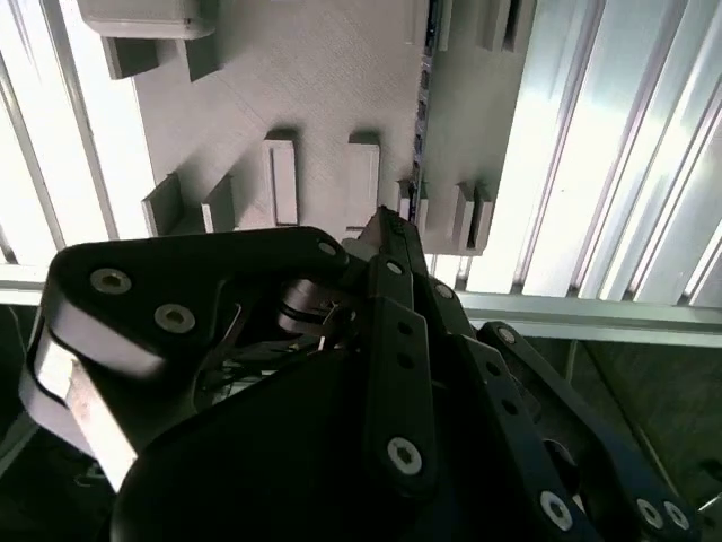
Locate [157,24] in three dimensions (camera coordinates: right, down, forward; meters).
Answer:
(-0.046, -0.056, 0.101)

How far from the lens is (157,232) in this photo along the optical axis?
24.9cm

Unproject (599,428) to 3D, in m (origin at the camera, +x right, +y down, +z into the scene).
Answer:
(0.052, 0.034, 0.095)

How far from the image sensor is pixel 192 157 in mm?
262

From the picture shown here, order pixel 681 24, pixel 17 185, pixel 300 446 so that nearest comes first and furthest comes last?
pixel 300 446
pixel 681 24
pixel 17 185

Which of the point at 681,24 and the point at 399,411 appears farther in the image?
the point at 681,24

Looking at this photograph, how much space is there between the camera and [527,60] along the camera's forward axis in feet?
0.760

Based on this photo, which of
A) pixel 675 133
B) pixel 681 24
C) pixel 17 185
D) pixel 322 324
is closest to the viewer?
pixel 322 324

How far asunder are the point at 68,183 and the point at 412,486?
302 millimetres

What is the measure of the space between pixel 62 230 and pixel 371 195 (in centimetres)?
21.2

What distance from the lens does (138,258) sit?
0.082 meters

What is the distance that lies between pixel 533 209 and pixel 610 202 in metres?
0.047

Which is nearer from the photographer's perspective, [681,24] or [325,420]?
[325,420]

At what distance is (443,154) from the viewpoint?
0.837ft

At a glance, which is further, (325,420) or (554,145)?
(554,145)

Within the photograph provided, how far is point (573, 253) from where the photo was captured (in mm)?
293

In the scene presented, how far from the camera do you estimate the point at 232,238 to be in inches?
3.93

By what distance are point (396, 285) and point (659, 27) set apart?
22.0 centimetres

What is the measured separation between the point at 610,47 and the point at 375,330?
227 millimetres

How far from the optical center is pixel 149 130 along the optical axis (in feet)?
0.834

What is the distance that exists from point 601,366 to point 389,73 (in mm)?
1018

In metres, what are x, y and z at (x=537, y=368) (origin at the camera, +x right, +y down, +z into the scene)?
(0.044, 0.025, 0.111)

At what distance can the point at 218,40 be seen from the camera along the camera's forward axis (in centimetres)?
22.7
